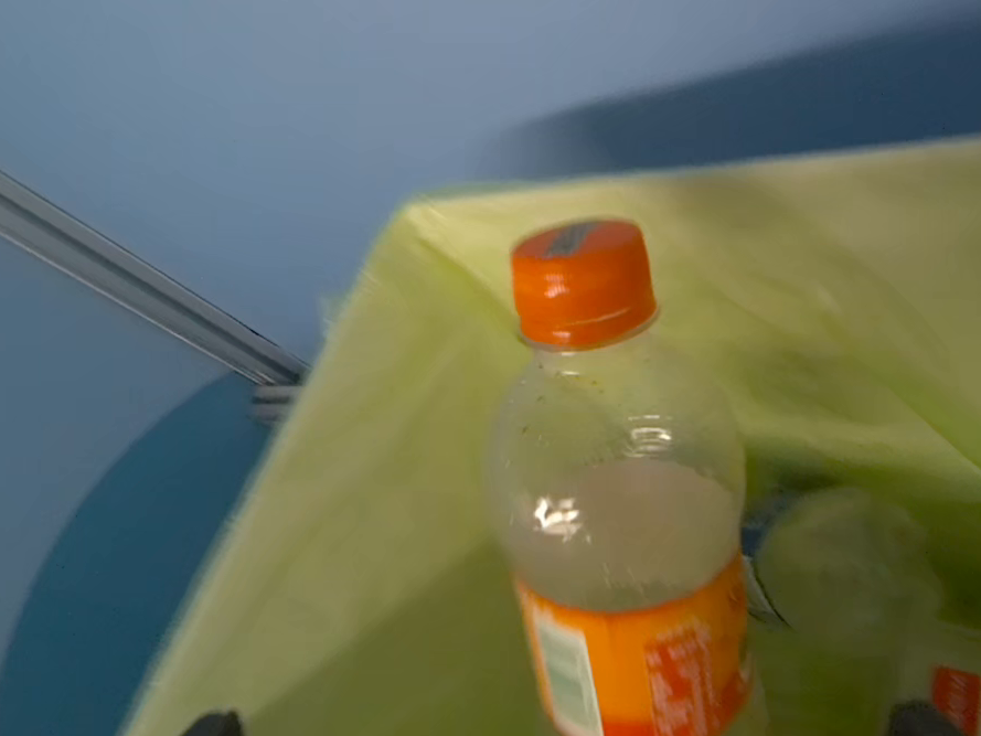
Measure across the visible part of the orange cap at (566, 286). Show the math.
True size: about 3.4 cm
Edge pixels: (514, 295), (650, 273)
Apparent size = sqrt((650 - 514)^2 + (295 - 273)^2) = 138 px
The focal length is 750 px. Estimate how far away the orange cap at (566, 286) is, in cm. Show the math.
Depth = focal length * true size / apparent size = 750 * 3.4 / 138 = 18.5 cm
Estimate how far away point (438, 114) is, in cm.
34.6
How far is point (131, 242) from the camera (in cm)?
59.4
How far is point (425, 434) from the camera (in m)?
0.28
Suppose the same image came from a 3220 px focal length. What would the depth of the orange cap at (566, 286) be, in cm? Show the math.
Depth = focal length * true size / apparent size = 3220 * 3.4 / 138 = 79.3 cm
